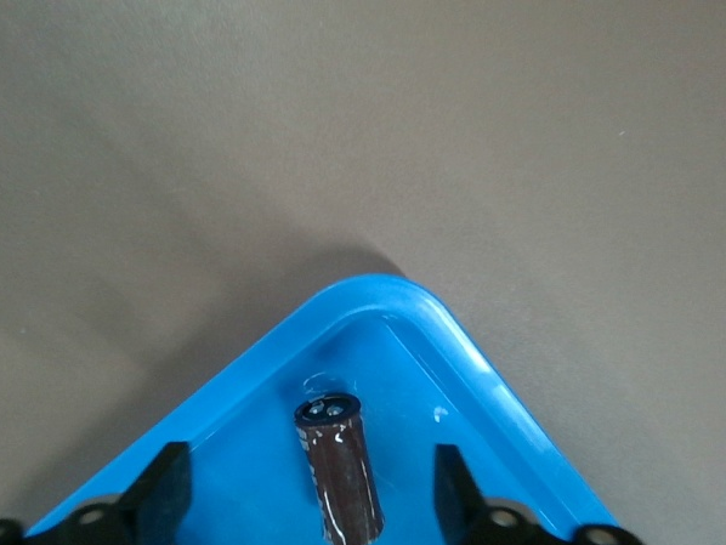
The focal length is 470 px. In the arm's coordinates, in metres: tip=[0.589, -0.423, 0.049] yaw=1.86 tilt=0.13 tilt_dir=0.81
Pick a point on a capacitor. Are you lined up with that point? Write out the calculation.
Capacitor: pixel (340, 472)
Going straight down, the gripper lands at: (311, 440)
Gap right in the picture: about 0.011 m
Gap up in the picture: about -0.016 m
Picture right, in the arm's axes = (cos(yaw), sin(yaw)) = (cos(1.86), sin(1.86)) = (-0.285, 0.958)
Picture up, in the arm's axes = (-sin(yaw), cos(yaw)) = (-0.958, -0.285)
Move = gap right * picture right + gap up * picture up = 0.011 * (-0.285, 0.958) + (-0.016) * (-0.958, -0.285) = (0.012, 0.015) m
New position = tip + move = (0.589, -0.423) + (0.012, 0.015) = (0.601, -0.408) m
Distance to move = sqrt(0.012^2 + 0.015^2) = 0.019 m
Lined up (within 0.02 m)? 0.019 < 0.02, so yes
